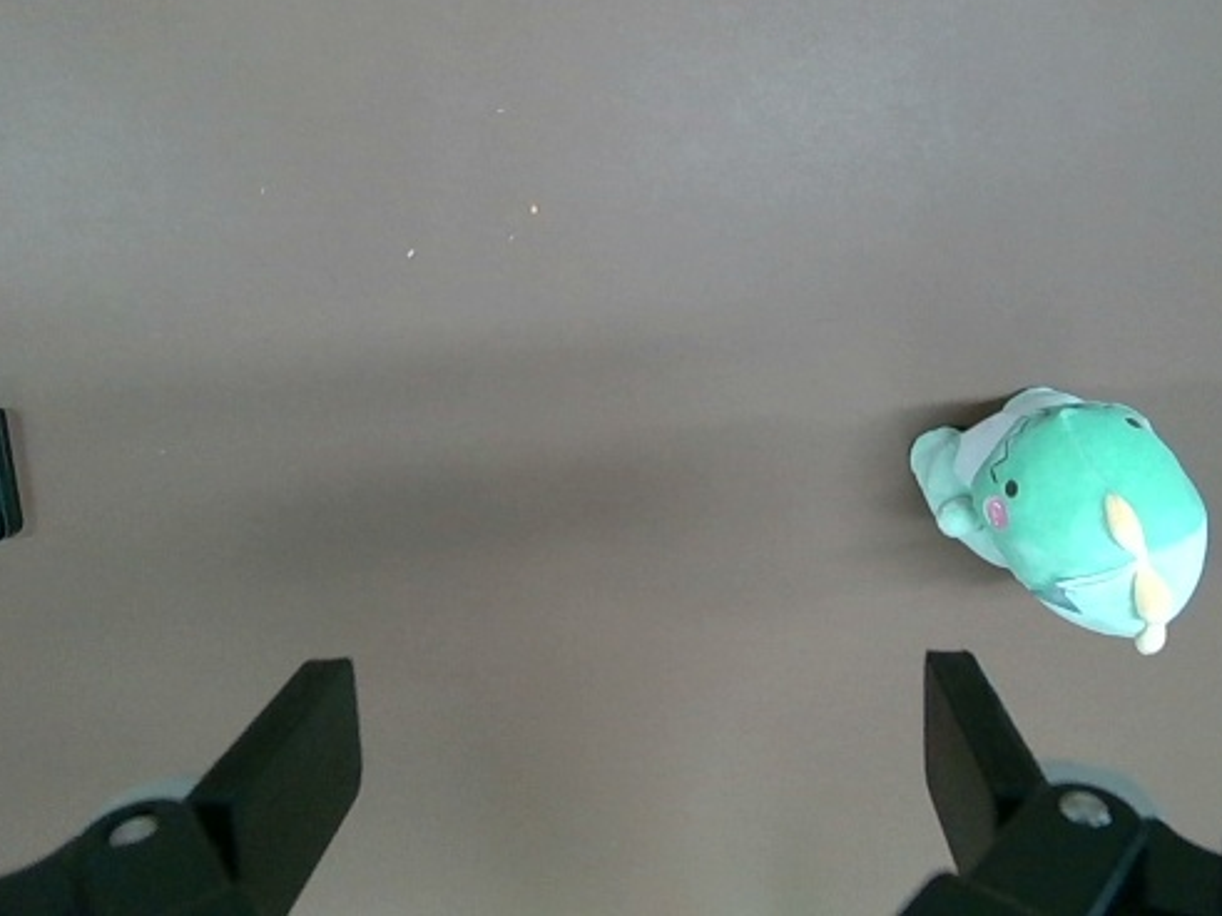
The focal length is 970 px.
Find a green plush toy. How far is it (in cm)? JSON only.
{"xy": [1061, 491], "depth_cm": 44.3}
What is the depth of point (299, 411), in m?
0.607
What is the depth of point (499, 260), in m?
0.597
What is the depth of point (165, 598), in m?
0.621
